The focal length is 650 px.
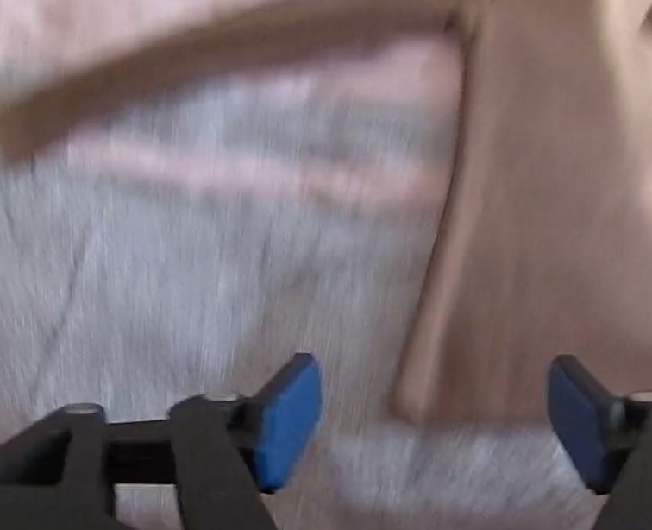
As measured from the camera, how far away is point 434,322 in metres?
0.336

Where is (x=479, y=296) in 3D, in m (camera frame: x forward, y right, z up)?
(0.344, 0.083, -0.018)

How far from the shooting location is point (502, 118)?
41.3cm

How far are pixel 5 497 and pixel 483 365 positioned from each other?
0.283m

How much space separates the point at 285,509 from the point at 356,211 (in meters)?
0.180

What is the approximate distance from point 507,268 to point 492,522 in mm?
143

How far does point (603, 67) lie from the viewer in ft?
1.481

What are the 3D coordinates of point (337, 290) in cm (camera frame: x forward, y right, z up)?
(36.2, 0.6, -1.4)

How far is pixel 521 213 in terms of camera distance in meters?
0.375

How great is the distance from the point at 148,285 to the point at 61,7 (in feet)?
0.974

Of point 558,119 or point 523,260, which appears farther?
point 558,119

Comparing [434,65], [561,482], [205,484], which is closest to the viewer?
[205,484]

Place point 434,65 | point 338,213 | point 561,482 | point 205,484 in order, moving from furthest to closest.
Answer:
point 434,65, point 338,213, point 561,482, point 205,484

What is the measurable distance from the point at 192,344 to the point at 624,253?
264mm

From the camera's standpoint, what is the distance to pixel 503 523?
302 mm

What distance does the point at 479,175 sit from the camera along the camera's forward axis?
15.18 inches

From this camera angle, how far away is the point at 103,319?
1.216 ft

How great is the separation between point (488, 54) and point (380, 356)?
0.244 m

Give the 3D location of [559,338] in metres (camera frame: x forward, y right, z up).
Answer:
(0.330, 0.125, -0.041)

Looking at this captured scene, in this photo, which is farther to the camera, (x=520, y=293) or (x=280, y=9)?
(x=280, y=9)

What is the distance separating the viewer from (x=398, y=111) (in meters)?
0.431

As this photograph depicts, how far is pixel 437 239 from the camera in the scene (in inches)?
14.32

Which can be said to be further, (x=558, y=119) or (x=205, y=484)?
(x=558, y=119)
